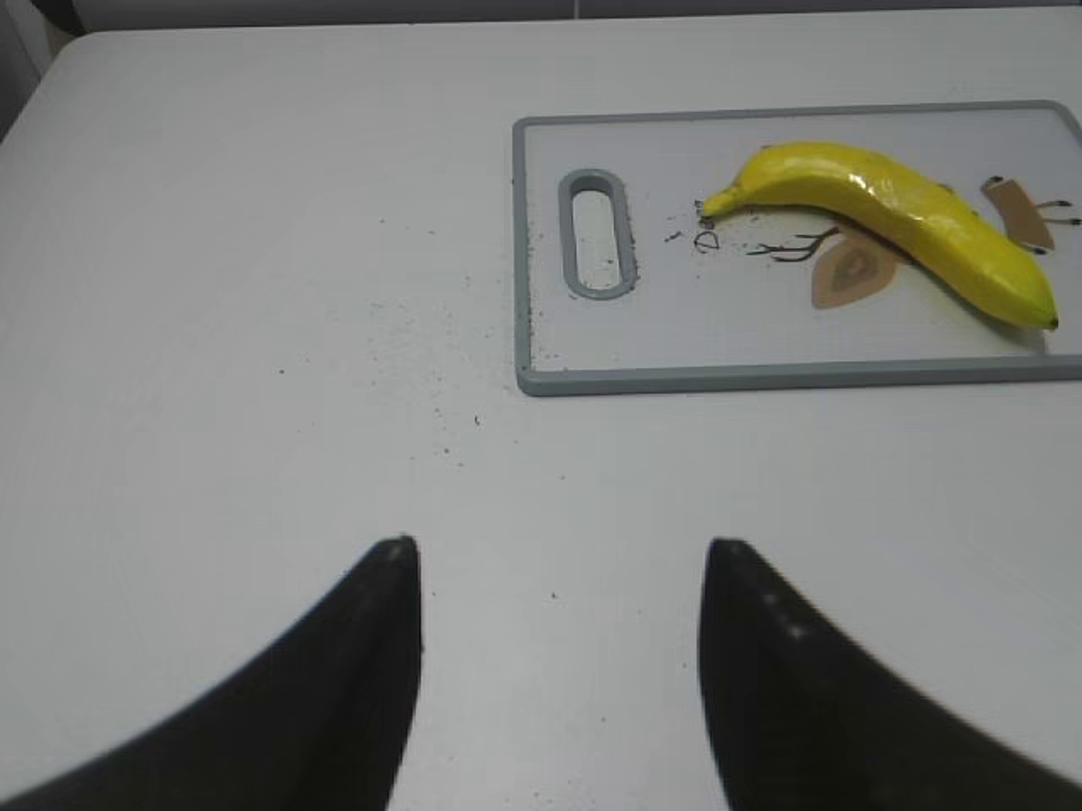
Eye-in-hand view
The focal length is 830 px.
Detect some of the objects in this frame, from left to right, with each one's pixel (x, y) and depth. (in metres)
- gray cutting board: [702, 318], 0.436 m
- yellow banana: [886, 196], 0.442 m

